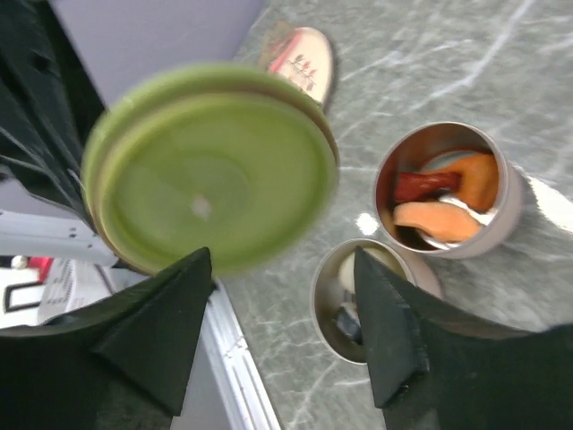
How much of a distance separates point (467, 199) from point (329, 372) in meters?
0.248

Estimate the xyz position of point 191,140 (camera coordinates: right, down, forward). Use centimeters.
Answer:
(-3.9, -2.8, 13.4)

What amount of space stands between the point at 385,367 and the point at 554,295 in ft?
0.841

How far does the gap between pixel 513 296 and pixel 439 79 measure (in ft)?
0.776

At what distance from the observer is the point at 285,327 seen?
47.3 centimetres

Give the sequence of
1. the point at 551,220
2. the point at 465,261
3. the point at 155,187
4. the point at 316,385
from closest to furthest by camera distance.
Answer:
the point at 155,187, the point at 551,220, the point at 465,261, the point at 316,385

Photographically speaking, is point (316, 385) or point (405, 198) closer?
point (405, 198)

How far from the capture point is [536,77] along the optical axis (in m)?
0.315

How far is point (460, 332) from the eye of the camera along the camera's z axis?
0.063 meters

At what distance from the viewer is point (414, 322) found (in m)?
0.075

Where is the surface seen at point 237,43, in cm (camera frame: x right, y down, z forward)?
(-11.5, -35.1, 72.5)

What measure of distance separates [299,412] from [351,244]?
23.2 cm

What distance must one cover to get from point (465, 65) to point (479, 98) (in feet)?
0.146

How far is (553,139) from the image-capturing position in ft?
0.975

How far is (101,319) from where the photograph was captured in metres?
0.075

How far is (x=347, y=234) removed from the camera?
0.430 metres

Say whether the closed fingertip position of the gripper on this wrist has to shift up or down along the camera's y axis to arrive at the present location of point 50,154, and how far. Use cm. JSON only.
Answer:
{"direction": "up", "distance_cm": 4.4}

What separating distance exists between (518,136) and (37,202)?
830 mm

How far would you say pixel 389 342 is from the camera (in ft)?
0.307

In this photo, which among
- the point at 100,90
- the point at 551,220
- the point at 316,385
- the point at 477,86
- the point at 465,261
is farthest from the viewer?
the point at 100,90

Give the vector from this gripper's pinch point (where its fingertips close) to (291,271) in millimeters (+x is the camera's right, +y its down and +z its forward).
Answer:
(3, 62, 335)

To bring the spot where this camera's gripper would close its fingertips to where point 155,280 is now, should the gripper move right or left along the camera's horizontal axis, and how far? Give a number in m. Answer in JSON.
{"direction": "left", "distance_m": 0.036}

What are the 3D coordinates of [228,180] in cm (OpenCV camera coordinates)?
(-2.8, -1.4, 15.6)

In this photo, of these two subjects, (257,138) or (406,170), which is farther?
(406,170)

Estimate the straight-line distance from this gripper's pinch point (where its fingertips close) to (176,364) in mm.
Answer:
59

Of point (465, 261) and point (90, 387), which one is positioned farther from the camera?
point (465, 261)

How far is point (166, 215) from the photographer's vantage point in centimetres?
15.7
